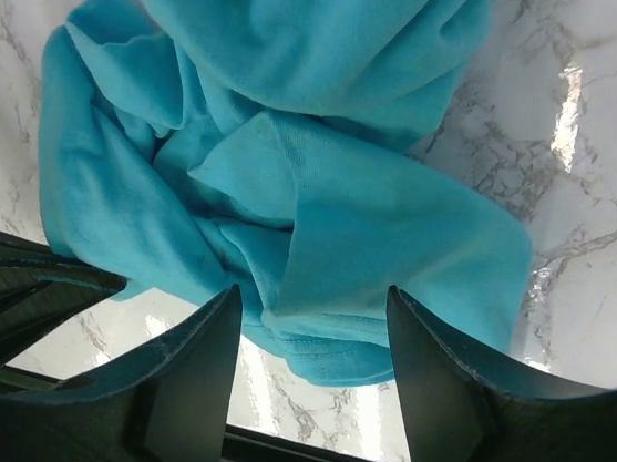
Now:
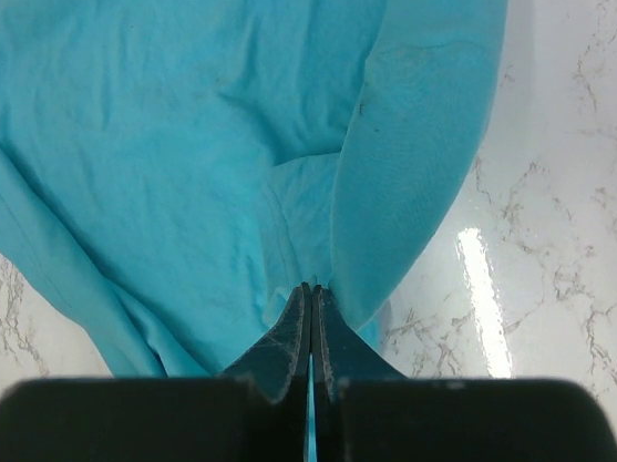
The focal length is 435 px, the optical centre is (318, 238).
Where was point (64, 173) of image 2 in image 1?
out of view
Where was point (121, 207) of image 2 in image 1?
out of view
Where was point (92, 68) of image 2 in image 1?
out of view
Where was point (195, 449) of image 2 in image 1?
on the gripper
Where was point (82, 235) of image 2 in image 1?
out of view
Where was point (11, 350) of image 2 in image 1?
out of view
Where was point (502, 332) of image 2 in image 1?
out of view
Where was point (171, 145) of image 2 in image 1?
out of view
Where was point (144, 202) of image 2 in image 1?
out of view
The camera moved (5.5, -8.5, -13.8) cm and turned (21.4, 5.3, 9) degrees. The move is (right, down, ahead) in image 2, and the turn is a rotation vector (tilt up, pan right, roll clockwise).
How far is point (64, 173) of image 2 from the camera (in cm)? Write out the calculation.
Same point in image 1: out of view, so can't triangulate
Depth: about 33.4 cm
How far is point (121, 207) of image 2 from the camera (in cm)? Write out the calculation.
Same point in image 1: out of view, so can't triangulate
Depth: about 32.5 cm
